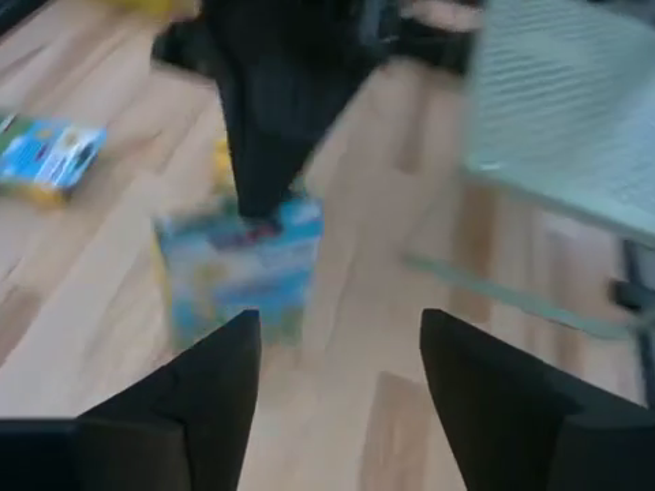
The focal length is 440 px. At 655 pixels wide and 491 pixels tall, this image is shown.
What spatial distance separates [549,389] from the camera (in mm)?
68

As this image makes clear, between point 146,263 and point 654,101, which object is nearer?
point 146,263

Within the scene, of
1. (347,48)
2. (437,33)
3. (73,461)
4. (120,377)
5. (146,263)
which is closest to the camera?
(73,461)

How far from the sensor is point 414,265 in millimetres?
421

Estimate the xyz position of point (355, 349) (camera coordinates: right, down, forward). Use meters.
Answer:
(0.022, 0.085, 0.361)

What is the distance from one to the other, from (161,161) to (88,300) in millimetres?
158

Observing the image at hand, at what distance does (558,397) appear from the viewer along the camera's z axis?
0.213 feet

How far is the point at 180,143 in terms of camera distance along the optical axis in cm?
44.5

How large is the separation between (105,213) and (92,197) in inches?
0.89

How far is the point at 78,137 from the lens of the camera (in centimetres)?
38.7

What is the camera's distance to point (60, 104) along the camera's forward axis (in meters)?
0.441

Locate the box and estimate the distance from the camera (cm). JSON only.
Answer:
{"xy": [240, 270], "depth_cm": 20.6}

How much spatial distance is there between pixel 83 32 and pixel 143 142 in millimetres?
198

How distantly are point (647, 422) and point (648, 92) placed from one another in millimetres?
464

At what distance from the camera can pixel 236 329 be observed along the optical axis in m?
0.090

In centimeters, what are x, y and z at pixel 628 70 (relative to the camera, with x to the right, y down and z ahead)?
(28.4, -16.6, 43.0)

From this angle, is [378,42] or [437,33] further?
[437,33]

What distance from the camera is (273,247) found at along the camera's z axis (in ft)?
0.656
